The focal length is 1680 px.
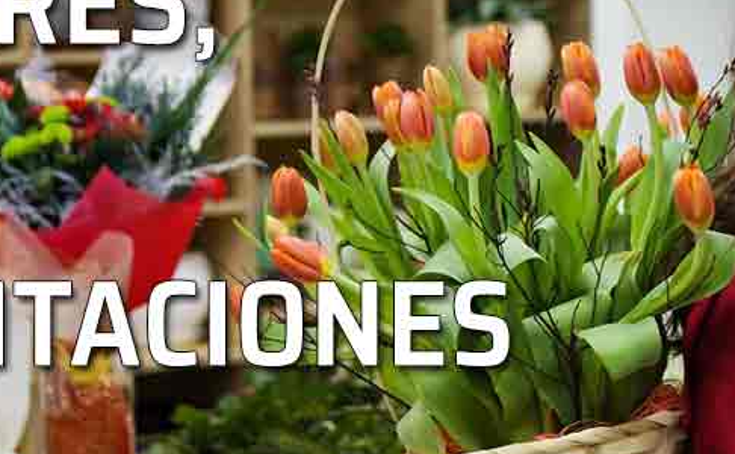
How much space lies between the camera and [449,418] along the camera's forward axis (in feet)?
3.55

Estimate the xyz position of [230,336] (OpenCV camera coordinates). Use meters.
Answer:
(-0.28, 0.22, 3.48)

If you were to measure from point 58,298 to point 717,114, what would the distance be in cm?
78

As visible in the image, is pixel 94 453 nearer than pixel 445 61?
Yes

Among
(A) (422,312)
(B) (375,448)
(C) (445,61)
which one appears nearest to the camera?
(A) (422,312)

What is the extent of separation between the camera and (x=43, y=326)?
160cm

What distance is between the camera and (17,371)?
1.82 metres

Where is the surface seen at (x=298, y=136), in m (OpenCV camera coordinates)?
(-0.15, -0.20, 3.65)

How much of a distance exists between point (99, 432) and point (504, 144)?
0.70 metres

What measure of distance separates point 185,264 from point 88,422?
5.75 ft

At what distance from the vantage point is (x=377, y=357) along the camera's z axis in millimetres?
1083

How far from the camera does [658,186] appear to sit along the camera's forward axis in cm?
106

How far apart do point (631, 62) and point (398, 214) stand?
0.19 meters

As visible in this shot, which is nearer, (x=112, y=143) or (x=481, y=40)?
(x=481, y=40)

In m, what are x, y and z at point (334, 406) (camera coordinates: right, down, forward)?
(-0.03, 0.19, 1.81)

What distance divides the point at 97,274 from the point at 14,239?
86 mm

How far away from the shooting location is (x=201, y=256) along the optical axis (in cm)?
355

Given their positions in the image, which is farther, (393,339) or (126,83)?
(126,83)

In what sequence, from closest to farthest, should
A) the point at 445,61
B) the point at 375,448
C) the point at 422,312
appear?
the point at 422,312 < the point at 375,448 < the point at 445,61

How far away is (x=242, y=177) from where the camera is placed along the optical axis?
11.7 ft

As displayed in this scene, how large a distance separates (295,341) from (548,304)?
0.56ft

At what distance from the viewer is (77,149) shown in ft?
5.63

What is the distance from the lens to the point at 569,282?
1.08 m
